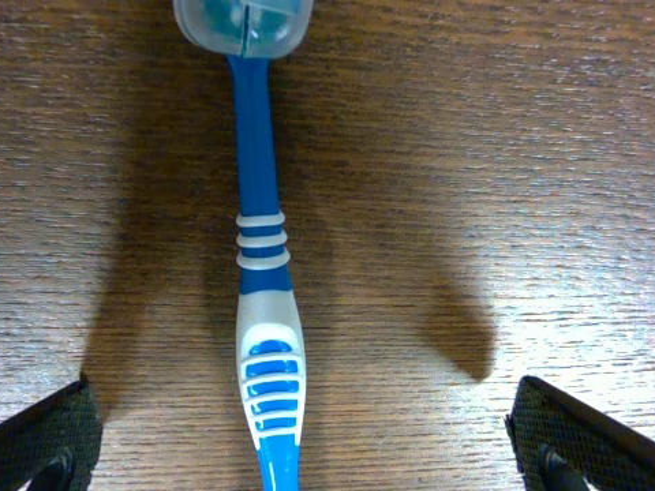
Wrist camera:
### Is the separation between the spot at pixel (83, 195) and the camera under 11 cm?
yep

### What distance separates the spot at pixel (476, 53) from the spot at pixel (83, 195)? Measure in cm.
7.4 cm

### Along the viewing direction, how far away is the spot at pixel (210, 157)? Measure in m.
0.079 m

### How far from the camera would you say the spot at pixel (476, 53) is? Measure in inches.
3.1 in

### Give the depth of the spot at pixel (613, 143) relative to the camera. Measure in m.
0.087 m

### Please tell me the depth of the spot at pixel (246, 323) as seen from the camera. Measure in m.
0.077 m

